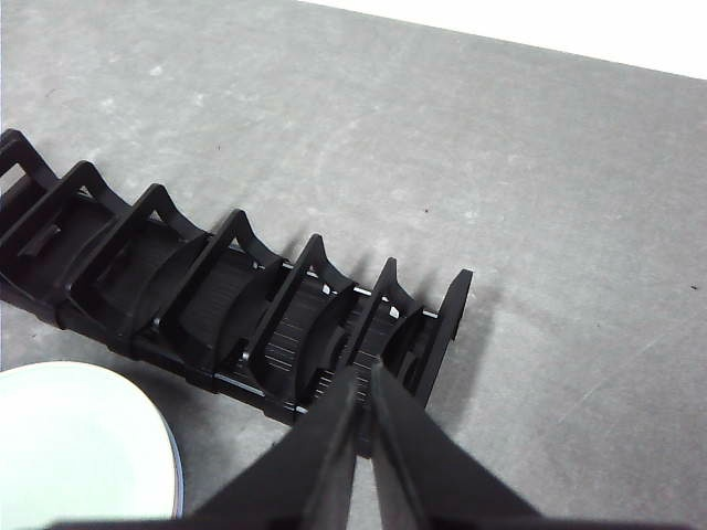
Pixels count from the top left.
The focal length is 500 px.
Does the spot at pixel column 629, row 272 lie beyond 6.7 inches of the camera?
yep
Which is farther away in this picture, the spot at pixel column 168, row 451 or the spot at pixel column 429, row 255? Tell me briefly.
That's the spot at pixel column 429, row 255.
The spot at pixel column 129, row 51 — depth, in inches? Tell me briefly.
The depth is 25.2 inches.
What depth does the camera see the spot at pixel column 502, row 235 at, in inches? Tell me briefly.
Looks like 17.5 inches.
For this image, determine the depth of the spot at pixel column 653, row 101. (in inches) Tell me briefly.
The depth is 21.3 inches.
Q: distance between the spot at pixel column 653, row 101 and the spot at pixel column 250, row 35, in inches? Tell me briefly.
Close to 19.2 inches.
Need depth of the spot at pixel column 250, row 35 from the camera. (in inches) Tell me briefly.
25.6 inches from the camera.
